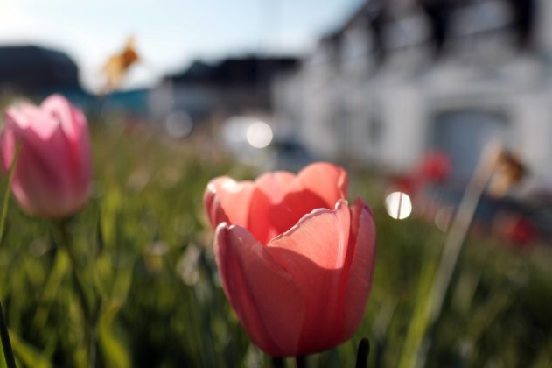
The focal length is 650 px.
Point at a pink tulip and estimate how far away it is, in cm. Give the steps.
Position in the image: (294, 256)
Edge pixels: (268, 173), (322, 349)
Size in the image = √((322 − 268)² + (349 − 173)²) = 184 px
Actual size ≈ 6.3 cm
Distance from the camera = focal length × actual size / size in the image = 650 × 6.3 / 184 = 22.3 cm
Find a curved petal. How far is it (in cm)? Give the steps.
Position in the image: (318, 272)
Edge pixels: (317, 210), (318, 350)
Size in the image = √((318 − 317)² + (350 − 210)²) = 140 px
Actual size ≈ 4.8 cm
Distance from the camera = focal length × actual size / size in the image = 650 × 4.8 / 140 = 22.3 cm
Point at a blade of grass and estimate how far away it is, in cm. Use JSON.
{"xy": [3, 213], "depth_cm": 24.0}
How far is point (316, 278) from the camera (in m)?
0.226
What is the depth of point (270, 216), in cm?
24.7
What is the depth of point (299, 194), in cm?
24.8
